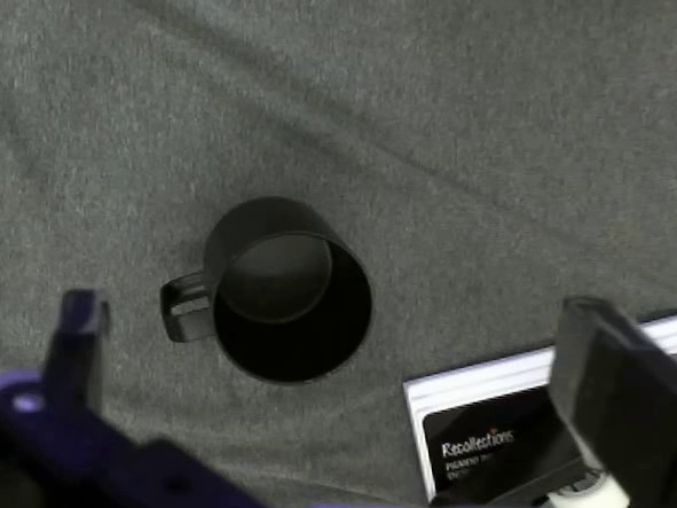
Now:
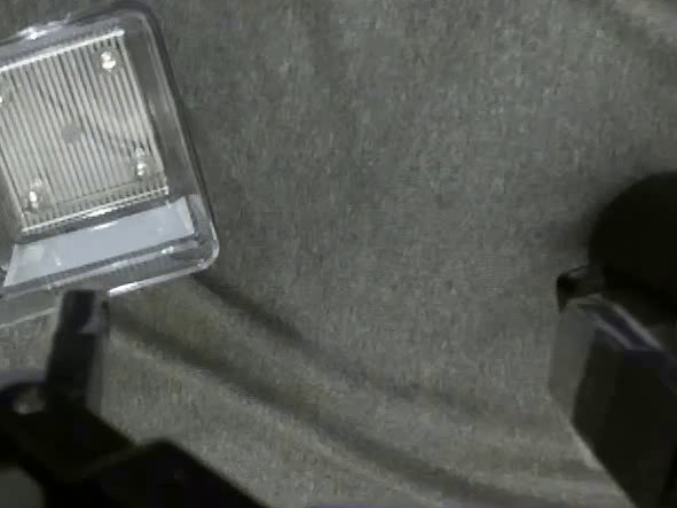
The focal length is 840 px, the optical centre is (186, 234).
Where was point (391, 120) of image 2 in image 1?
[36, 159]
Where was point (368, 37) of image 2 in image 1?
[9, 92]
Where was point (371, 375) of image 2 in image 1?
hidden
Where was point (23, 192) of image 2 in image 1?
out of view
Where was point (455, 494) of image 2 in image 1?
hidden
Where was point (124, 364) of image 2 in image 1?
out of view
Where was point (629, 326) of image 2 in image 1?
on the gripper
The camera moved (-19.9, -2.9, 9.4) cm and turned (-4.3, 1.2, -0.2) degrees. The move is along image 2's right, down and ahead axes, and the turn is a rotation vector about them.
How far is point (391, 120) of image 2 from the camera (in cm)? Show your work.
Match in image 1: (36, 159)
Lens distortion: small
Without the rotation = (36, 159) rotated by (4.3, -1.2, 0.2) degrees = (17, 94)
Disparity in x = 17 - 391 = -374 px
Pixels from centre = 17 - 186 = -169 px
Depth = (focal length * move right - pixels from centre * move ahead) / disparity = (840 * (-19.9) - (-169) * 9.4) / (-374) = (-16716 - (-1588.6)) / (-374) = -15127.4 / (-374) = 40.4 cm
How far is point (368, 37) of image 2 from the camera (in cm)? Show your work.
Match in image 1: (9, 92)
Lens distortion: small
Without the rotation = (9, 92) rotated by (4.3, -1.2, 0.2) degrees = (-12, 25)
Disparity in x = -12 - 368 = -380 px
Pixels from centre = -12 - 186 = -198 px
Depth = (focal length * move right - pixels from centre * move ahead) / disparity = (840 * (-19.9) - (-198) * 9.4) / (-380) = (-16716 - (-1861.2)) / (-380) = -14854.8 / (-380) = 39.1 cm
